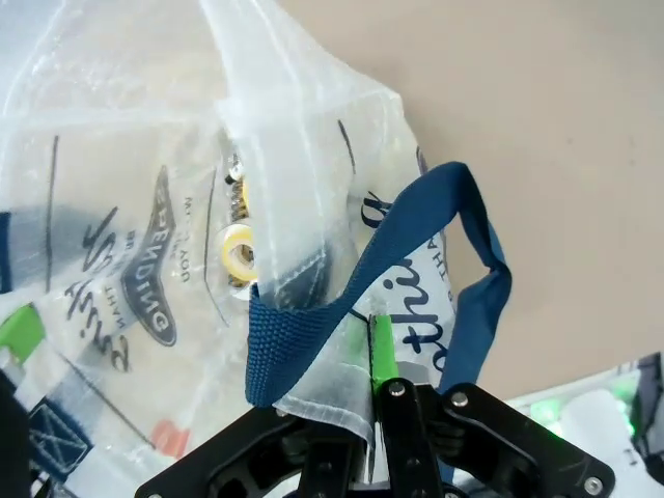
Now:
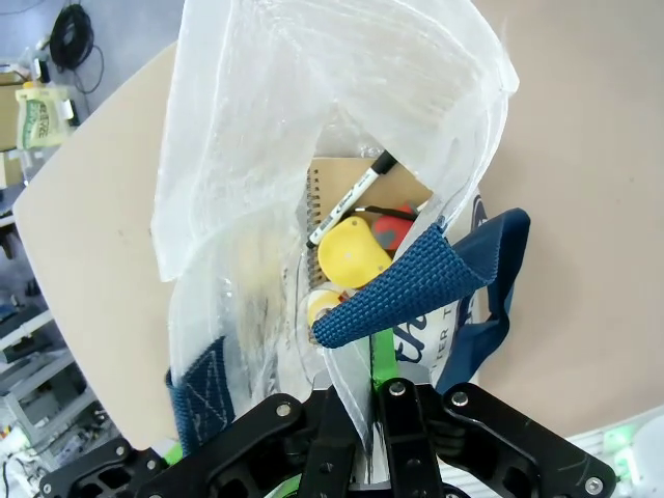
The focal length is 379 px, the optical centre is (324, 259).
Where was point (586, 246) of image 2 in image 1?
[522, 199]
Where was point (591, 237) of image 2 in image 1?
[528, 191]
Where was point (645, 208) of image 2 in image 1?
[585, 170]
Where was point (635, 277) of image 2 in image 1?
[571, 236]
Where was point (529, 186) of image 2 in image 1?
[469, 134]
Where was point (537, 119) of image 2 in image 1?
[483, 72]
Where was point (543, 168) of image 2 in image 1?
[484, 119]
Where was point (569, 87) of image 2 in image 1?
[518, 47]
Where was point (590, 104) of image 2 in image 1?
[538, 65]
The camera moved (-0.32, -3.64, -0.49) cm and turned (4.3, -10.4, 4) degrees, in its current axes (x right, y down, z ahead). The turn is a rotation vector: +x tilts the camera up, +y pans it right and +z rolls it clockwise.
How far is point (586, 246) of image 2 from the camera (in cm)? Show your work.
Match in image 1: (522, 199)
Lens distortion: too large to triangulate
Depth by eye ≈ 29.3 cm
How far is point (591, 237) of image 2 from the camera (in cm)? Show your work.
Match in image 1: (528, 191)
Lens distortion: too large to triangulate
Depth by eye ≈ 28.9 cm
